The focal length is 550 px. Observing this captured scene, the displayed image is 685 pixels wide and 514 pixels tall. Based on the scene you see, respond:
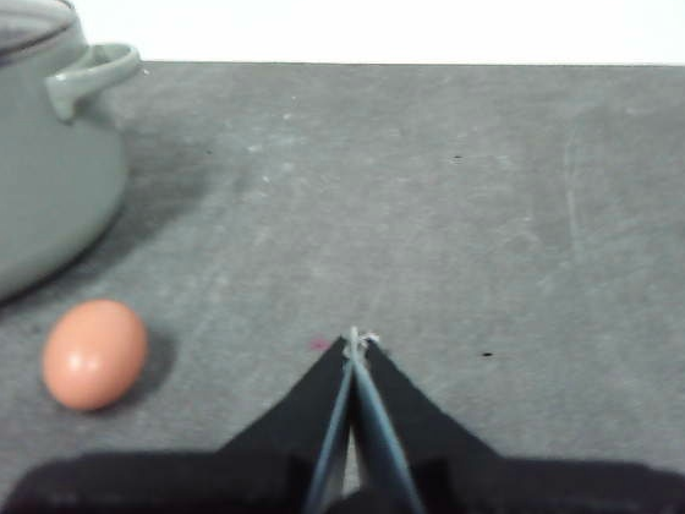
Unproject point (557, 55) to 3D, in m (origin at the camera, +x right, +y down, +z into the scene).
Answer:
(0.267, -0.251, 0.674)

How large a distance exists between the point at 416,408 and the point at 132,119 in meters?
0.56

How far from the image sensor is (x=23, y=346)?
0.31 m

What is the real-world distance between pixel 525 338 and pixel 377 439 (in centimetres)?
22.3

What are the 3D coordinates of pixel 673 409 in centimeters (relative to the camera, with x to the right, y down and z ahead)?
(15.4, 7.1, 25.6)

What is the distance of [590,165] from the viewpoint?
1.511 feet

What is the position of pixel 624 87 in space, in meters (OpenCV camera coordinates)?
(0.320, -0.193, 0.614)

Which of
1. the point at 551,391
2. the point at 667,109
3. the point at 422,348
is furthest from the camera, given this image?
the point at 667,109

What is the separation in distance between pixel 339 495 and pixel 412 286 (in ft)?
0.76

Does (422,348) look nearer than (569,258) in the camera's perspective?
Yes

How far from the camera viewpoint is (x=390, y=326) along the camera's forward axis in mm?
309

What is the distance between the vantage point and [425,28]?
67.5 cm

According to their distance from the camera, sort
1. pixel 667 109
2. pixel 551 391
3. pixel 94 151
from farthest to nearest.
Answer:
pixel 667 109
pixel 94 151
pixel 551 391

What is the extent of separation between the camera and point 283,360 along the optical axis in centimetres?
29.2

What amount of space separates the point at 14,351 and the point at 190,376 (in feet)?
0.33

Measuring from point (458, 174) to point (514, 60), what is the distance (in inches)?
12.31

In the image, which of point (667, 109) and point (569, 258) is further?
point (667, 109)

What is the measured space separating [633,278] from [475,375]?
5.29 inches

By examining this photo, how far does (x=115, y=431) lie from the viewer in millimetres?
261

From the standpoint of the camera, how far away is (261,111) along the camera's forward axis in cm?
58.2

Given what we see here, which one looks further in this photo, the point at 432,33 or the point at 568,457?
the point at 432,33

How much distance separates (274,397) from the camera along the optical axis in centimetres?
27.3

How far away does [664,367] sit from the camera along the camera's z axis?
27.7 cm
